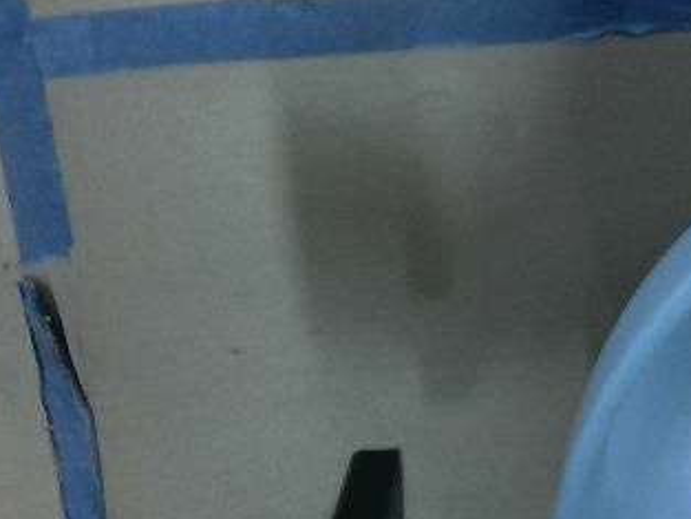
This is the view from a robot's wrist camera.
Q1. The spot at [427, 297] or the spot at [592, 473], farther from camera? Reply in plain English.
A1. That would be the spot at [427, 297].

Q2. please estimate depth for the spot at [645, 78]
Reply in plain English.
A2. Looks like 16.9cm.

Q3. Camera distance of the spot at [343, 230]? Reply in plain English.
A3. That's 18.5cm.

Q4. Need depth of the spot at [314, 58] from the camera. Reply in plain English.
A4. Maybe 17.5cm.

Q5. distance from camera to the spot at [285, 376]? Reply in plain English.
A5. Approximately 19.7cm.

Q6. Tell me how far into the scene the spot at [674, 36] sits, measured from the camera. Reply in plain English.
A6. Approximately 16.6cm.

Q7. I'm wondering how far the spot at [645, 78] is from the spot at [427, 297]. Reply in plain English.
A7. Estimated: 5.6cm.

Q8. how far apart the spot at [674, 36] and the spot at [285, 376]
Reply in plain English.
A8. Approximately 9.4cm.

